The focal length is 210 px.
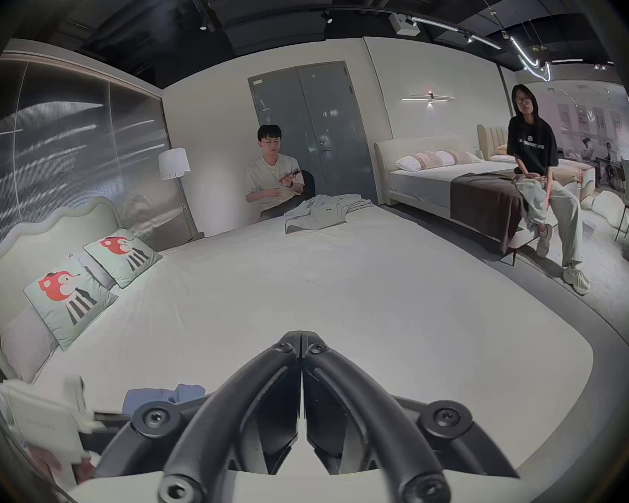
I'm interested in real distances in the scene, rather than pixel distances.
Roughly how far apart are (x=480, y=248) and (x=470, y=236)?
0.215m

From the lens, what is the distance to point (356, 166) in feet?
9.299

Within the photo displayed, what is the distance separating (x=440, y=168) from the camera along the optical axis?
7.218ft

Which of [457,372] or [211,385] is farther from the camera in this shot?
[211,385]

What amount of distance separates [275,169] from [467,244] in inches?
68.44

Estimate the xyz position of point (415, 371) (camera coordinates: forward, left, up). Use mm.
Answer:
(250, -149, -176)

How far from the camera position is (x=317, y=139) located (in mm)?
2624

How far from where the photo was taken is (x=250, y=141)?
2507mm

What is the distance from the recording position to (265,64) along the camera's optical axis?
2084 mm

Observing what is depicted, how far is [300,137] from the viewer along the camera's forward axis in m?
2.584

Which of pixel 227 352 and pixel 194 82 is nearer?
pixel 227 352

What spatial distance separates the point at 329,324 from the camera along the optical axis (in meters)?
0.385

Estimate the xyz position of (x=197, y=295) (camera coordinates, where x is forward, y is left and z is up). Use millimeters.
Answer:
(593, 376, -145)

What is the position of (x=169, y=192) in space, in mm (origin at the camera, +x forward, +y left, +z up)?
(2220, 1915, 768)

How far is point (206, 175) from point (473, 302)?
315.0cm

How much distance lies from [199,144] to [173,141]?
0.461m

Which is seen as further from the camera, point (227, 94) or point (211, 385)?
point (227, 94)

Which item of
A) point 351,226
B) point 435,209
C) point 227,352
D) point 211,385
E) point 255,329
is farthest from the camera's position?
point 435,209

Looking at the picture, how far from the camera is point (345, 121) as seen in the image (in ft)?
8.395

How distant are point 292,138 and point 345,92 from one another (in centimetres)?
106.9

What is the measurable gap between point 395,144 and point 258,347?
3055mm

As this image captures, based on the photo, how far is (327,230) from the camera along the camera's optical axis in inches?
34.48

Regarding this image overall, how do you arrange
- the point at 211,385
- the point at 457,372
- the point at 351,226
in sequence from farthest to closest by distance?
the point at 351,226
the point at 211,385
the point at 457,372
